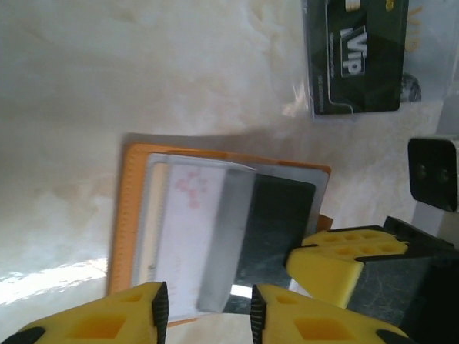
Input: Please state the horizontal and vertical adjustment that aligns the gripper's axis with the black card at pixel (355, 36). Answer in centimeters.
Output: The alignment correction needed for the black card at pixel (355, 36) in the gripper frame is 9.7 centimeters to the right and 7.5 centimeters up.
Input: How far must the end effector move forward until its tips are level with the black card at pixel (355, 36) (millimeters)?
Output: Estimated 155 millimeters.
